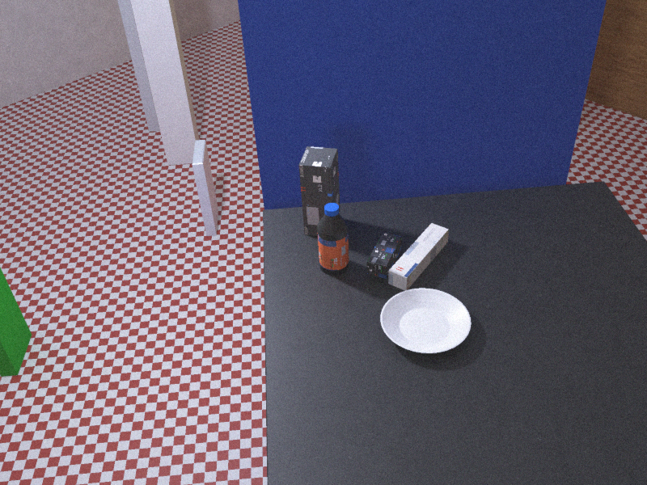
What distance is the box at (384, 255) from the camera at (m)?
The camera's distance to the box at (384, 255) comes out to 1.46 m.

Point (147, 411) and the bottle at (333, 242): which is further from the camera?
Of point (147, 411) and the bottle at (333, 242), the one with the larger depth is point (147, 411).

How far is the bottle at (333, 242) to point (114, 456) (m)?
In the real scene, the bottle at (333, 242) and point (114, 456) are separated by 1.29 m, point to point.

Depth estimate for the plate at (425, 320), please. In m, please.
From the lens, the plate at (425, 320) is about 1.35 m away.

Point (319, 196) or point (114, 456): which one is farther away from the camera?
In terms of distance to the camera, between point (319, 196) and point (114, 456) the larger belongs to point (114, 456).

